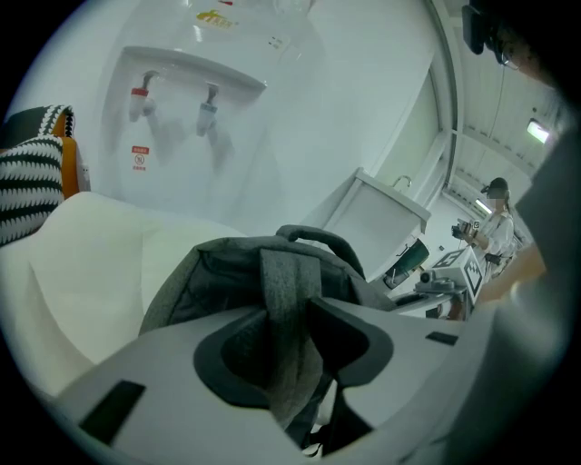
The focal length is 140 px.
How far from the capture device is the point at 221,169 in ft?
0.756

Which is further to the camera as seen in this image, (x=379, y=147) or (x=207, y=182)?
(x=379, y=147)

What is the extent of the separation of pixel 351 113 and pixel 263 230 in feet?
2.565

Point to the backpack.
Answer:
[227,273]

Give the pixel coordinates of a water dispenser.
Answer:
(182, 90)

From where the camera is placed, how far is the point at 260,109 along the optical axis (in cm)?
18.5

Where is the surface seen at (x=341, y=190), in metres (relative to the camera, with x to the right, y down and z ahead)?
(0.341, -0.273, 0.847)

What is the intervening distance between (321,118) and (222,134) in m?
0.524

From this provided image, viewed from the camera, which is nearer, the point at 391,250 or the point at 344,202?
the point at 391,250

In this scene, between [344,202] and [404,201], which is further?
[344,202]

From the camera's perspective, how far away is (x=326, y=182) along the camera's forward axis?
747 mm

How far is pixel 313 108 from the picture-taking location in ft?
1.498

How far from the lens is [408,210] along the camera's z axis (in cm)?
57.3

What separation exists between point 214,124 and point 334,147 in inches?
24.62

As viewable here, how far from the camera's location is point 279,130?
1.538ft

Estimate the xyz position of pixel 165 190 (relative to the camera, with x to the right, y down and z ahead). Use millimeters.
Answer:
(-234, -78, 201)

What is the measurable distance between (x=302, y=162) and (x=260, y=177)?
0.212m

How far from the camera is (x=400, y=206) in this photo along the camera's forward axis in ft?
1.983

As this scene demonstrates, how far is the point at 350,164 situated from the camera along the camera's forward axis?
2.446 feet
